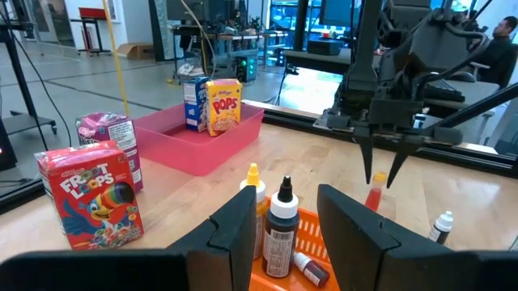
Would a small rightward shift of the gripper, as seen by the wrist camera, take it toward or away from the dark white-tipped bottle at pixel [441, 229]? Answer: toward
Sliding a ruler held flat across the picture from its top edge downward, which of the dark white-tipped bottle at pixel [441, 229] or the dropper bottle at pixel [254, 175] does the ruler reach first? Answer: the dropper bottle
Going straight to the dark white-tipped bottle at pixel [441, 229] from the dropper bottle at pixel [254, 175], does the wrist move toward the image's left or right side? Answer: right
